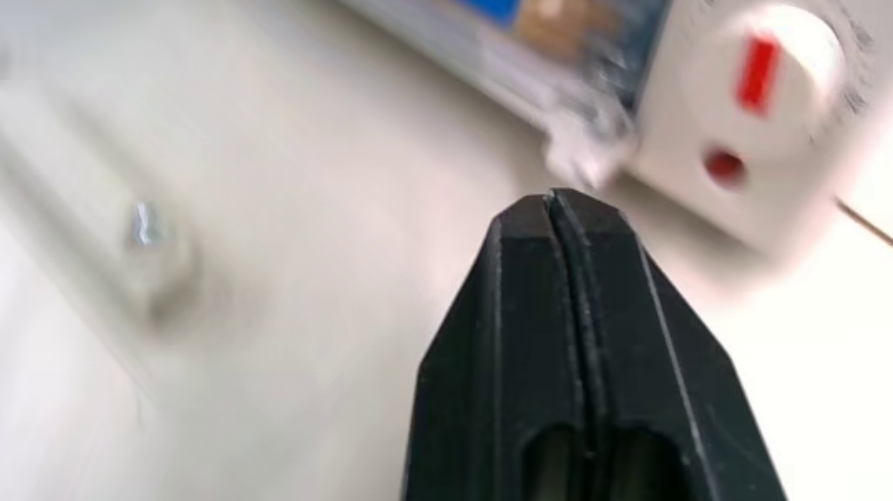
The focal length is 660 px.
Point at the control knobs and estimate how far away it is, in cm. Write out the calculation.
Location: (772, 70)
Edge pixels: (684, 82), (844, 82)
Size in pixels = 844 − 684 = 160 px
True size ≈ 4.1 cm
Depth = focal length × true size / size in pixels = 660 × 4.1 / 160 = 16.9 cm
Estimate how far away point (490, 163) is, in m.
0.233
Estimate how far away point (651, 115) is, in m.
0.205
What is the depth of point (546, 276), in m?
0.070
